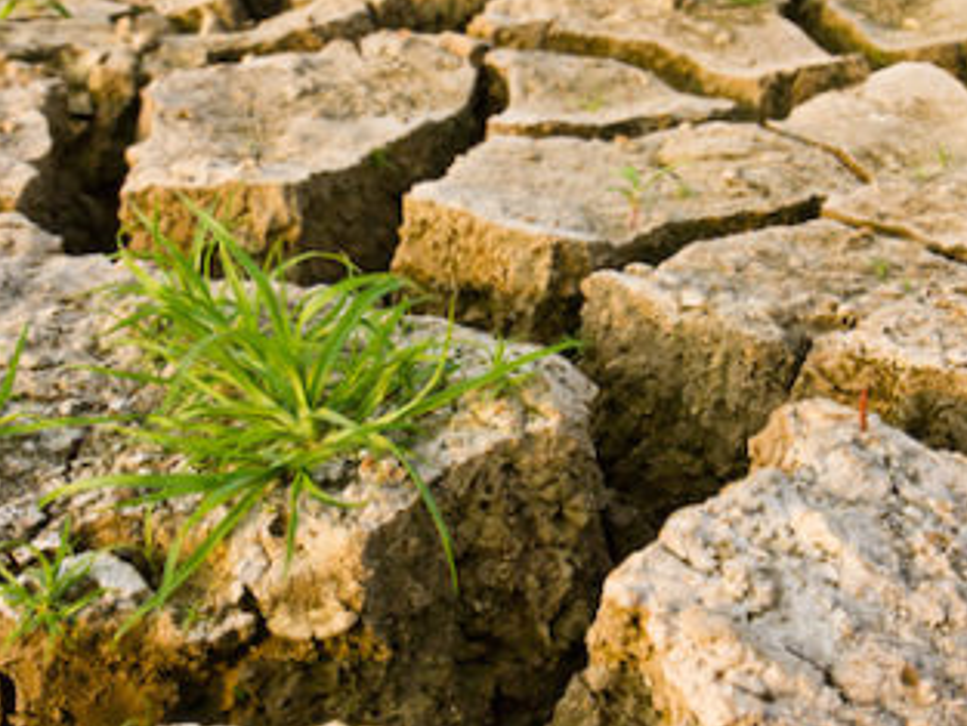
Estimate how far the sprouting weed at (276, 384) lies from the dry soil block at (909, 366) in the physical scene.

7.7 inches

distance camera the dry soil block at (909, 366)

19.7 inches

Quick one: depth of the sprouting weed at (276, 384)?

18.2 inches

